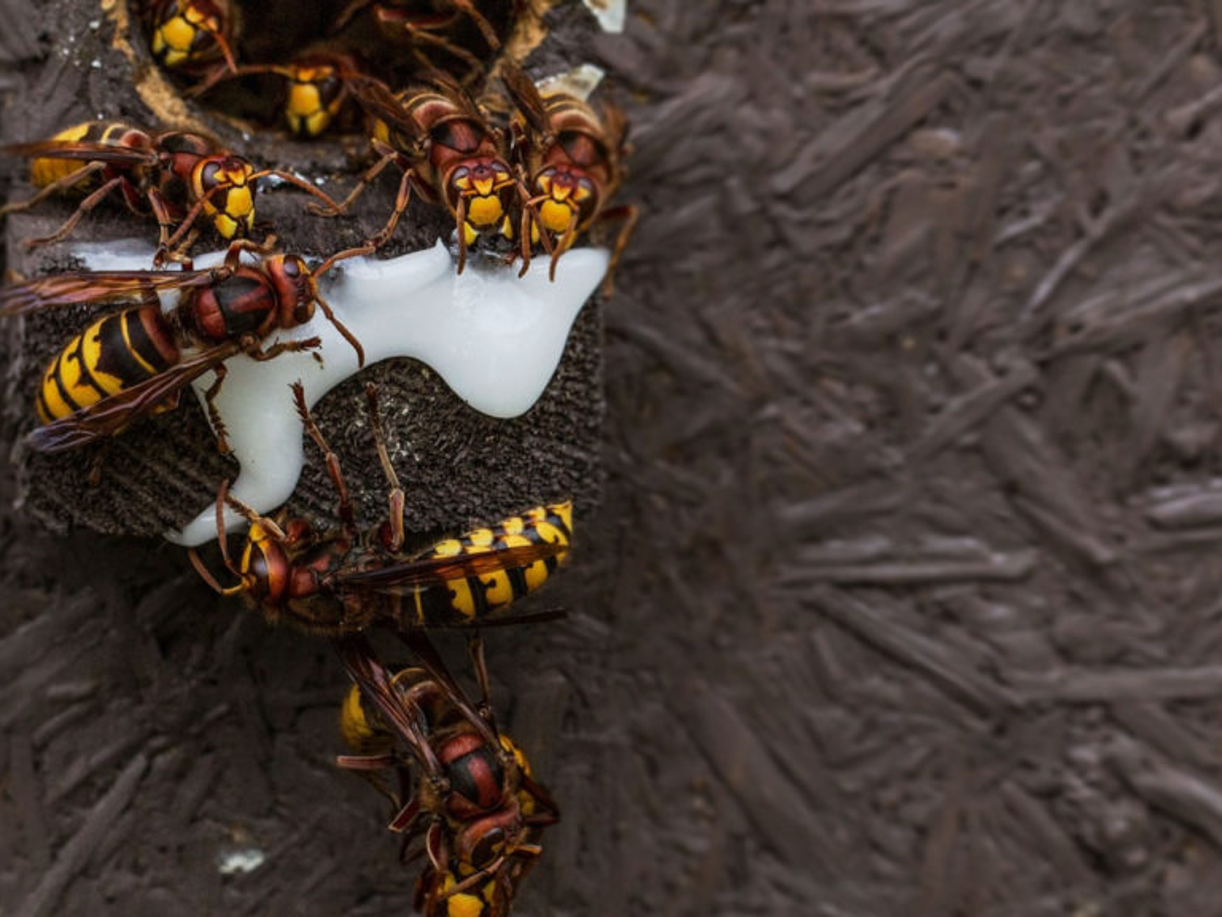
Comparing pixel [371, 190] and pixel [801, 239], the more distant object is pixel [801, 239].
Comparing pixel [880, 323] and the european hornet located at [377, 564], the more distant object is pixel [880, 323].
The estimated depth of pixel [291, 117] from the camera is 0.13 meters.
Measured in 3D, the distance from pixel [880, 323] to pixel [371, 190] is 0.04 meters.
